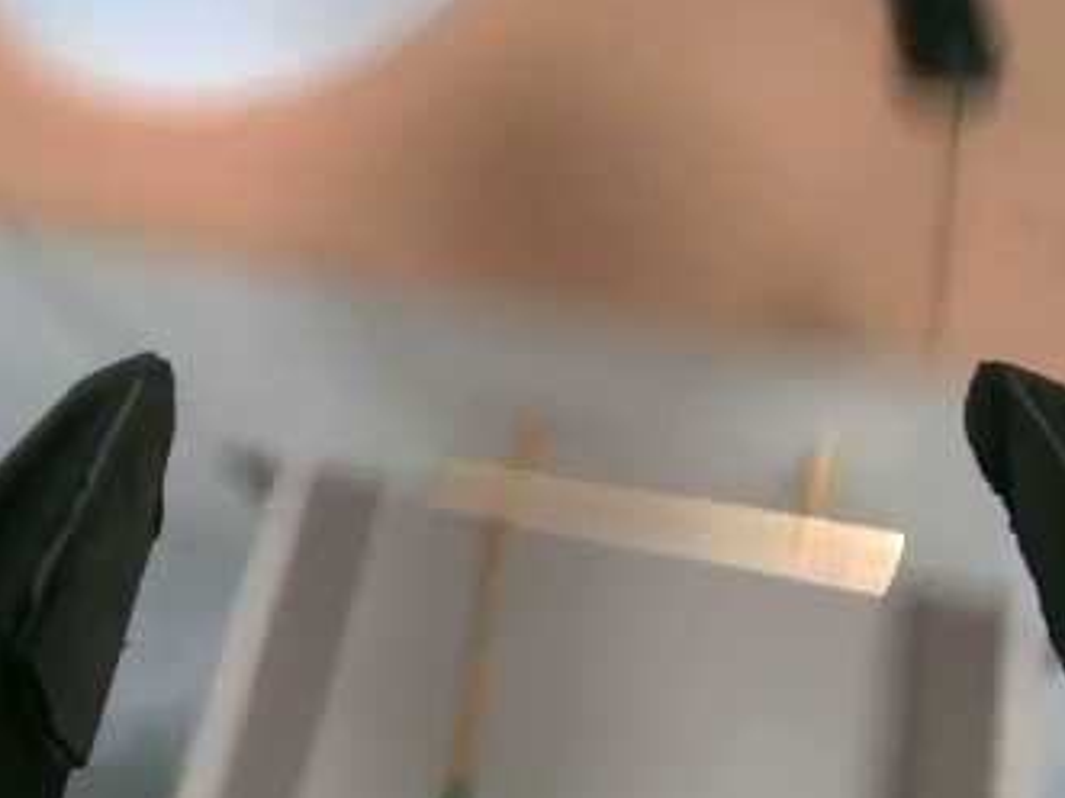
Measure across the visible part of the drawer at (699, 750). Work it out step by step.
Physical span ≈ 37.2 cm
Edges: (208, 715), (1042, 776)
Span in pixels = √((1042 − 208)² + (776 − 715)²) = 836 px
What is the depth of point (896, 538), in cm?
33.7
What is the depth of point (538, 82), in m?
0.235
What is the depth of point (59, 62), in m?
0.234
